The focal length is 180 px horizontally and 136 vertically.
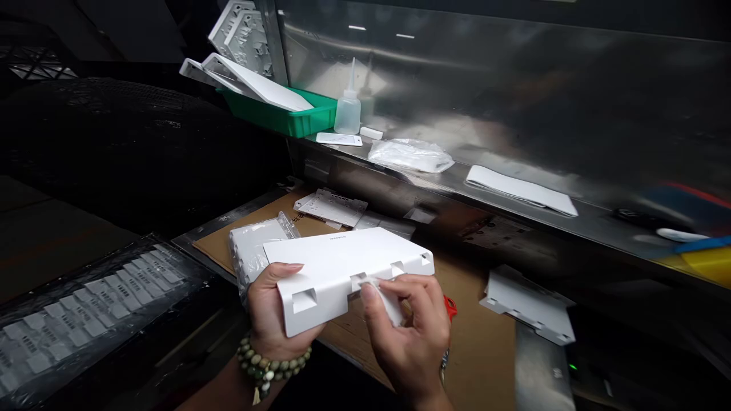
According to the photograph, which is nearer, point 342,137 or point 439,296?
point 439,296

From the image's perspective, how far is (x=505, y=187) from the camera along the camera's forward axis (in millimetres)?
370

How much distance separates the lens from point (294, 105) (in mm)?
376

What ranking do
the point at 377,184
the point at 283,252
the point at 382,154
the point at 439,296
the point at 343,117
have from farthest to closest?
the point at 377,184 > the point at 343,117 > the point at 382,154 > the point at 283,252 > the point at 439,296

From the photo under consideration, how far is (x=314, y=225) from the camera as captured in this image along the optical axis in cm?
67.2

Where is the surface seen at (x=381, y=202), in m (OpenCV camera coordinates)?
(0.078, -0.025, 0.753)

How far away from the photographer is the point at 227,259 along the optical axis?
21.60 inches

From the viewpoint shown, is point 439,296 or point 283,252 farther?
point 283,252

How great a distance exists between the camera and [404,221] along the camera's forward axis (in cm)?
69.0

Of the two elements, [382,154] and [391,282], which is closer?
[391,282]

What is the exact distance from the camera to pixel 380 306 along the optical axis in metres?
0.17

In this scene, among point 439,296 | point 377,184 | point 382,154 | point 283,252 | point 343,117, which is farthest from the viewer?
point 377,184

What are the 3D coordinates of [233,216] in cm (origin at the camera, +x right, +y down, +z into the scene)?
(-49.6, 4.6, 68.4)

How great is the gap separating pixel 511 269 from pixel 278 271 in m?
0.77

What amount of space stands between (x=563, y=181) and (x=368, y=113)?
49.2 cm

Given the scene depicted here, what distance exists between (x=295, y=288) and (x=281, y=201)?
0.65 meters

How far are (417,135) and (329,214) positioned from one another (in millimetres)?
440

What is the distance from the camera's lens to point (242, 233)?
0.55 m

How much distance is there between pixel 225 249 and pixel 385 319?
0.60 meters

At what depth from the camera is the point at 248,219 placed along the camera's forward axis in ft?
2.18

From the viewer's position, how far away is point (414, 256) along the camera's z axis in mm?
270

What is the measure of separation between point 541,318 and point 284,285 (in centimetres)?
75.3

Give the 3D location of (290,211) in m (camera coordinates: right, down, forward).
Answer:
(-0.286, 0.025, 0.703)
